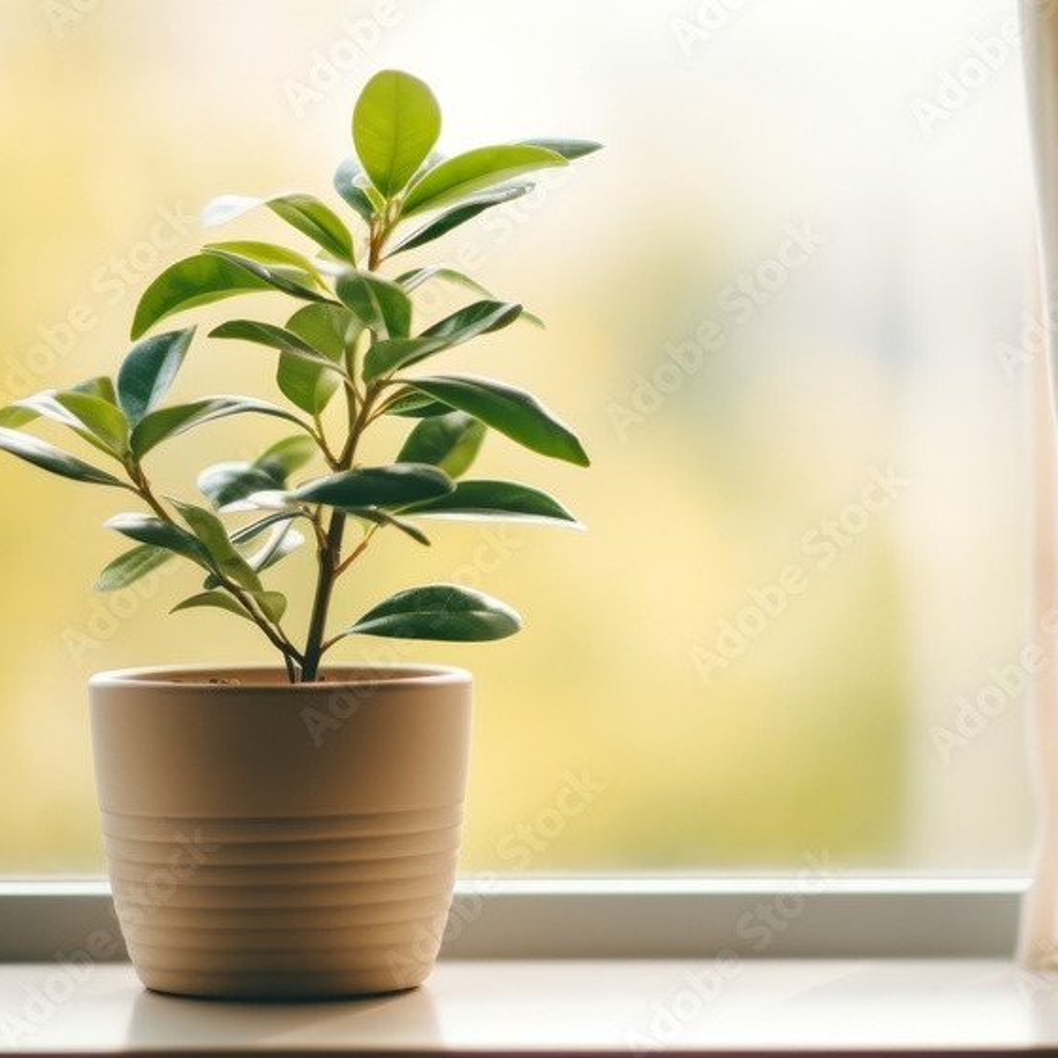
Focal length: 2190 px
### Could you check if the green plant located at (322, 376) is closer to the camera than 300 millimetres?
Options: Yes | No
No

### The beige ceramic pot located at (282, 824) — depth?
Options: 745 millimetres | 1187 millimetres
745 millimetres

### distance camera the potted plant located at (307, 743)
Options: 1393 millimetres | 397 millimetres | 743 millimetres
743 millimetres

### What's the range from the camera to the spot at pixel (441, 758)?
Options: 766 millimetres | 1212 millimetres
766 millimetres

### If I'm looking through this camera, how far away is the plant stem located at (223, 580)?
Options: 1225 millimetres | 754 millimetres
754 millimetres

